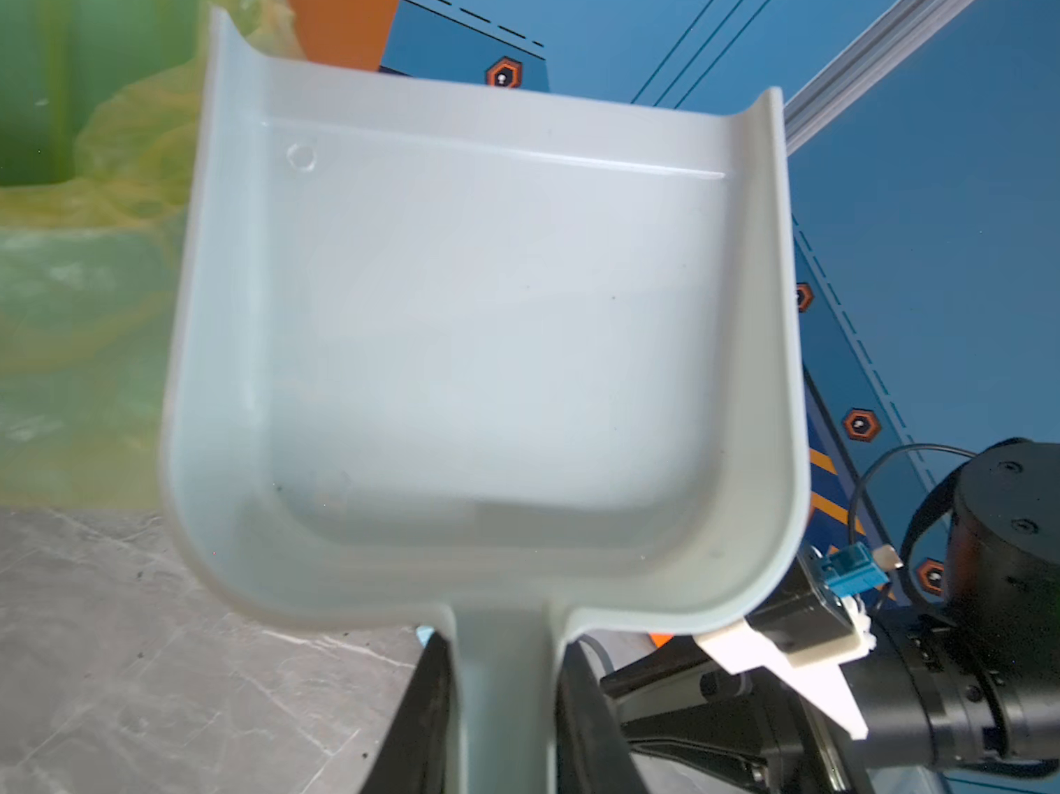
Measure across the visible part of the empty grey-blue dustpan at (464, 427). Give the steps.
Real size ≈ 12.4 cm
Endpoints: (165, 391), (809, 469)
Size in the image = √((809 - 165)² + (469 - 391)²) = 649 px
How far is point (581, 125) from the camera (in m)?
0.115
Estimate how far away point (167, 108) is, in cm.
12.9
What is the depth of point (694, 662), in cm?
22.9
